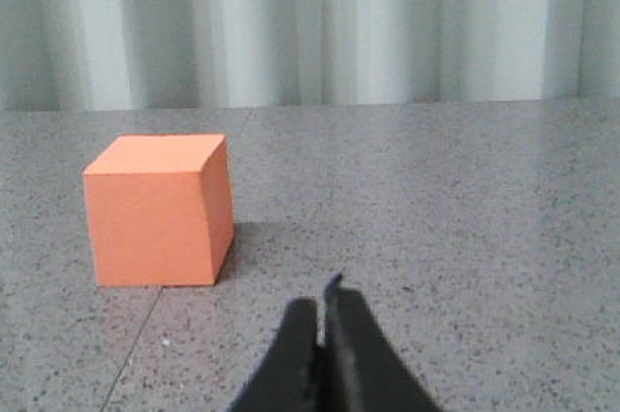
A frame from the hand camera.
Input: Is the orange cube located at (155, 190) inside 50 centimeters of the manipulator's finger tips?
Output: Yes
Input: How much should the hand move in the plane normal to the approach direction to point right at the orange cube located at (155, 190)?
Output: 8.1 centimeters left, then 7.6 centimeters down
